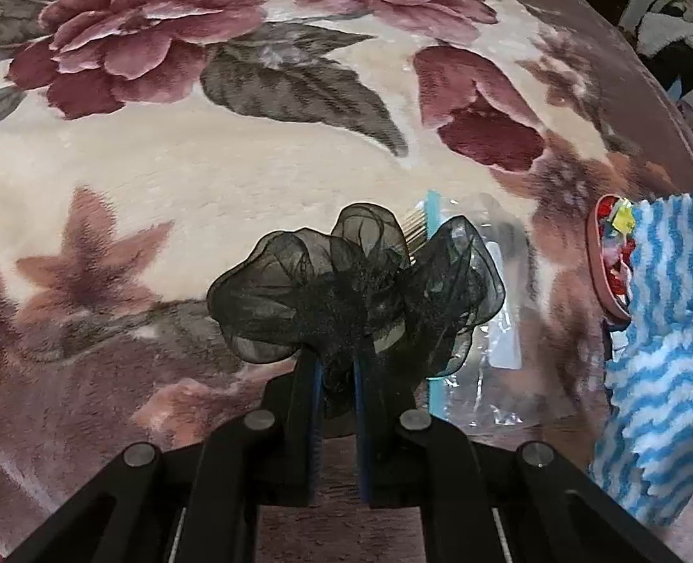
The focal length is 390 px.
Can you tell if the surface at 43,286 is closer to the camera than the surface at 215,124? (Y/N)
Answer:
Y
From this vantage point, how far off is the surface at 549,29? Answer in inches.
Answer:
approximately 22.5 in
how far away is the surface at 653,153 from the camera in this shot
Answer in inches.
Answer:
approximately 17.2 in
